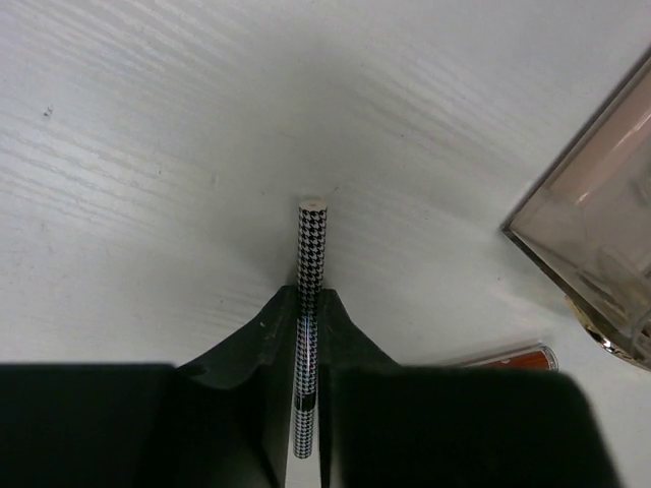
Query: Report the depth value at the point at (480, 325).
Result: around 173mm
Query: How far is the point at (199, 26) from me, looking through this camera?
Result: around 103mm
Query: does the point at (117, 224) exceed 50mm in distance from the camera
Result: yes
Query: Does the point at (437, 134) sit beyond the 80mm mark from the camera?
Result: yes
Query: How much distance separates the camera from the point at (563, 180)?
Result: around 137mm
